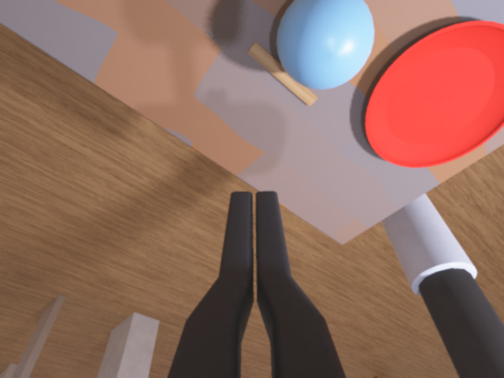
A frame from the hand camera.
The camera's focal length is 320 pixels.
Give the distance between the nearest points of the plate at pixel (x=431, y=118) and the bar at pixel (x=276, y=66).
1.7in.
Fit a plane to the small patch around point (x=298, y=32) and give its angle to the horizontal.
50 deg.
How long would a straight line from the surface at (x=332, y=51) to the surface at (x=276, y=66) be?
3.0in.
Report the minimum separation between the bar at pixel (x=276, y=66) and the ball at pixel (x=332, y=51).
0.6in.
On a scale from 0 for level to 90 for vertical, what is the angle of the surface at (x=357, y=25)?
38 deg.
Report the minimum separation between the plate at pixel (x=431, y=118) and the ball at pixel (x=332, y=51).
1.5in.
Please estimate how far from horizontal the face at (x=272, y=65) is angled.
1 deg.
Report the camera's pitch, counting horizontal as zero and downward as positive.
49 deg.
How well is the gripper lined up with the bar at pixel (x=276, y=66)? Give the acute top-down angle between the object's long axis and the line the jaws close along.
41 deg.
